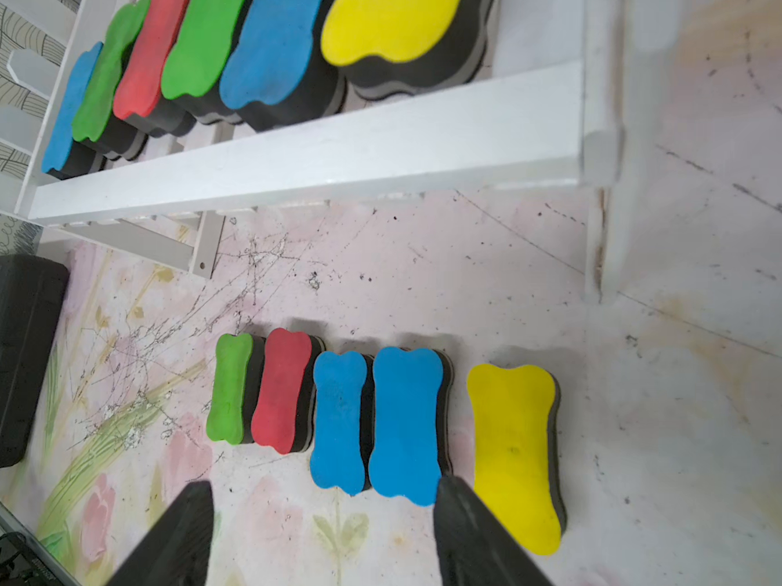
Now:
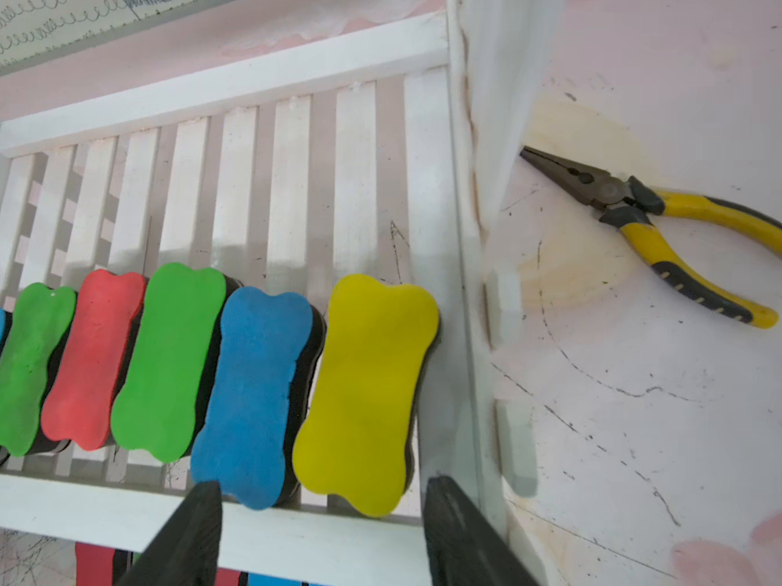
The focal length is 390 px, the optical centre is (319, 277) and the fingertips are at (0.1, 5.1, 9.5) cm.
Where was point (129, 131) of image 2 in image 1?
out of view
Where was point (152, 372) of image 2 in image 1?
[199, 22]
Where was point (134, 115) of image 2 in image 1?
out of view
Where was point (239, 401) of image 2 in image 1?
[274, 9]
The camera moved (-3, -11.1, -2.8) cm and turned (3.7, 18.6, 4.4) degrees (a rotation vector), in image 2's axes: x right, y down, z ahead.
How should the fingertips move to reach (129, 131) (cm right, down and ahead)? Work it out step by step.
In image 1: out of view, so can't triangulate
Depth ≈ 22.5 cm
Right of the camera ≈ -10.9 cm
Down from the camera ≈ -7.9 cm
Offset = (right, down, depth) − fingertips = (-10.9, -7.9, 22.5) − (0.1, 5.1, 9.5) = (-11.0, -13.0, 13.0) cm
Between the fingers? no
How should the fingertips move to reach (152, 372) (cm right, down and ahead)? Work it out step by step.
In image 1: (199, 22)
Lens distortion: small
Without the rotation = (199, 22) rotated by (-3.7, -18.6, -4.4) degrees = (25, 31)
Disparity in y = 31 − 372 = -341 px
Pixels from centre = 31 − 277 = -246 px
Depth = (focal length × move down − pixels from centre × move ahead) / disparity = (390 × (-11.1) − (-246) × (-2.8)) / (-341) = (-4329 − 688.8) / (-341) = -5017.8 / (-341) = 14.7 cm
Right of the camera ≈ -6.3 cm
Down from the camera ≈ 3.3 cm
Offset = (right, down, depth) − fingertips = (-6.3, 3.3, 14.7) − (0.1, 5.1, 9.5) = (-6.4, -1.8, 5.2) cm
Between the fingers? no
